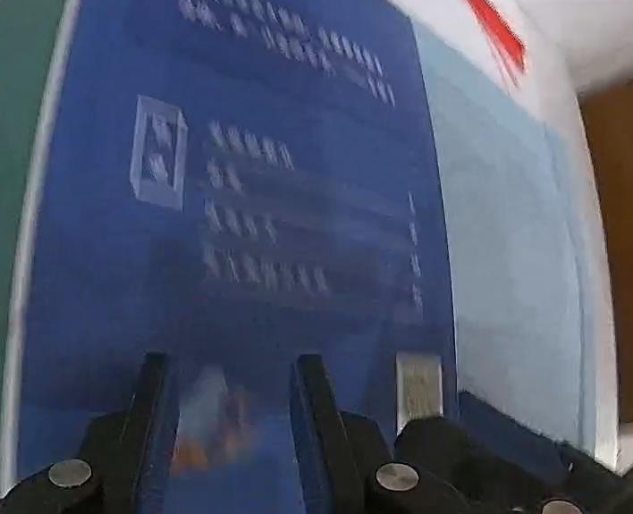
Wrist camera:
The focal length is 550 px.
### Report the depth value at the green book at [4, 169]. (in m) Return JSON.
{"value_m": 0.112}

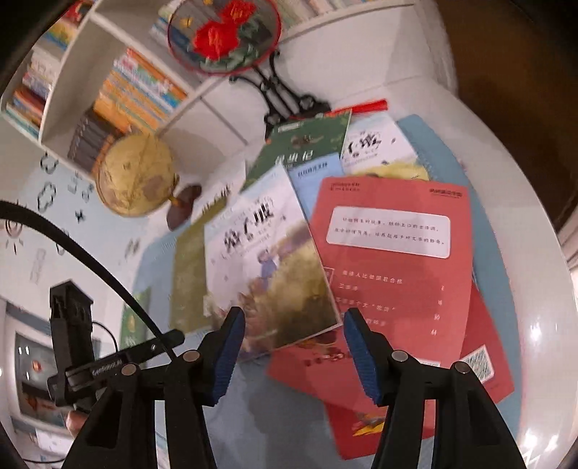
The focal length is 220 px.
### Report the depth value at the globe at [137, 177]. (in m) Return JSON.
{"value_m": 0.341}

